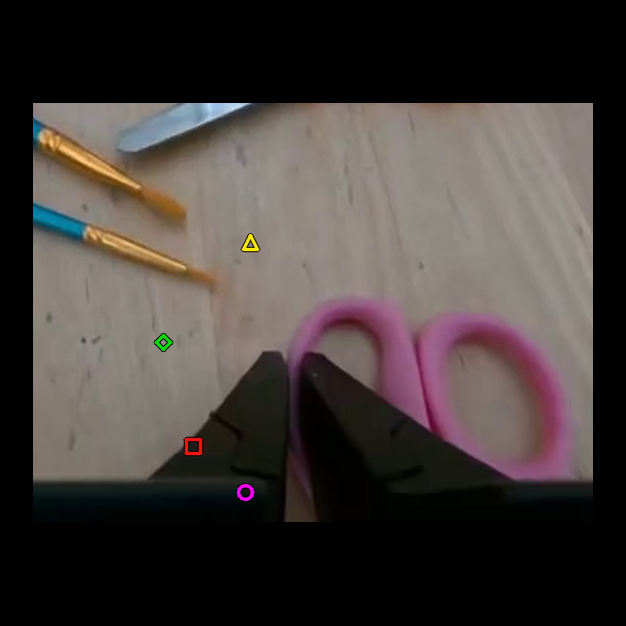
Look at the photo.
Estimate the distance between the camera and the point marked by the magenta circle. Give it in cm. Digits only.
3.5
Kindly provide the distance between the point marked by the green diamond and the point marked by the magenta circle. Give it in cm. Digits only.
8.8
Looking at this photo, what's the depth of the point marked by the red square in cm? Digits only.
6.5
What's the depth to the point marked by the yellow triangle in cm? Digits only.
12.9
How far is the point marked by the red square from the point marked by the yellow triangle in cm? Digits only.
7.2
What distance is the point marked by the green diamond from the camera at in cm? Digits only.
11.8
